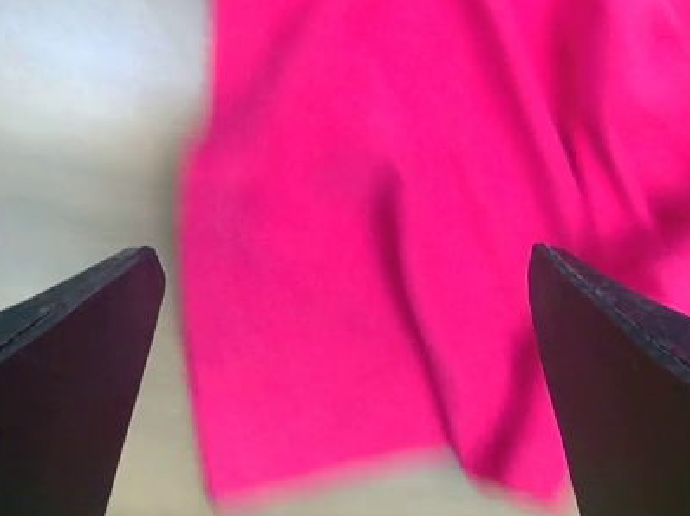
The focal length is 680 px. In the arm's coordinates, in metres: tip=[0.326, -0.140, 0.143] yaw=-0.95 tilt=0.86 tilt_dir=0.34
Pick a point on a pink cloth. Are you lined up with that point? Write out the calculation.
Pink cloth: at (498, 38)
Where the gripper would land, going straight down: (257, 203)
Error right in the image ≈ 0.101 m
Error up in the image ≈ 0.068 m
Image right, in the arm's axes = (cos(yaw), sin(yaw)) = (cos(-0.95), sin(-0.95)) = (0.582, -0.813)
Image up, in the arm's axes = (-sin(yaw), cos(yaw)) = (0.813, 0.582)
Move = error right · image right + error up · image up = 0.101 · (0.582, -0.813) + 0.068 · (0.813, 0.582) = (0.114, -0.043) m
Target = tip + move = (0.326, -0.140) + (0.114, -0.043) = (0.440, -0.183) m
Length of the move = √(0.114² + (-0.043)²) = 0.122 m
Lined up (within 0.02 m)? 0.122 ≥ 0.02, so no
